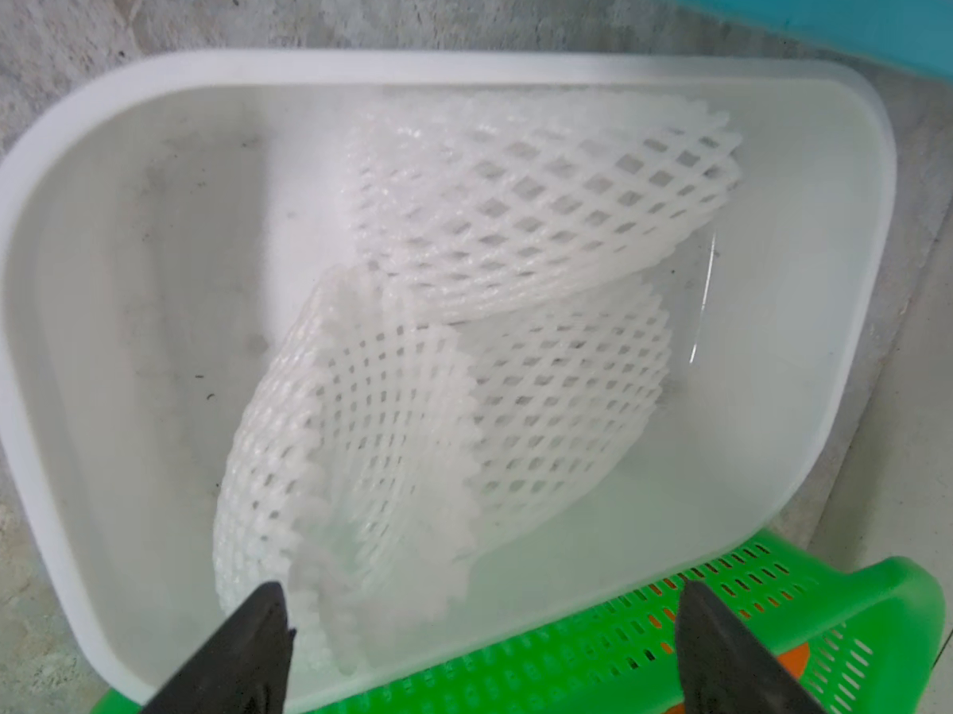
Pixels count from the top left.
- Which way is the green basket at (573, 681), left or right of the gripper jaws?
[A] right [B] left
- [A]
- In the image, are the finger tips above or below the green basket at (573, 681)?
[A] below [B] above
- [B]
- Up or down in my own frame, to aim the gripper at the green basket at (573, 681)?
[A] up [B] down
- [B]
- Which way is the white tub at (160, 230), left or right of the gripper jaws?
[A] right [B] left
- [B]
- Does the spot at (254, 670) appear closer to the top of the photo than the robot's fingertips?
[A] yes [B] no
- [B]
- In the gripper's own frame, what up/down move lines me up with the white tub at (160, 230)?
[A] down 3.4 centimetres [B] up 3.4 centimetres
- [B]
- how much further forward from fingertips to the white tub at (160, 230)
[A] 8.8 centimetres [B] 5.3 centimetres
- [A]
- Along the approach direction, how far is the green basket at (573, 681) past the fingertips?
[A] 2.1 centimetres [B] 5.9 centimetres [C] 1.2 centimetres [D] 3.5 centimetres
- [D]
